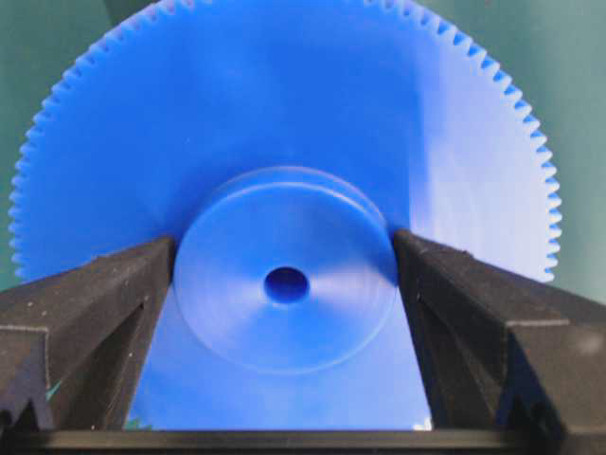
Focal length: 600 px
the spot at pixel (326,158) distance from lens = 16 cm
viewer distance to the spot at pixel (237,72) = 15 cm
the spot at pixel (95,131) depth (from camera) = 15 cm
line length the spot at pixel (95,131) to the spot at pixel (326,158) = 6 cm
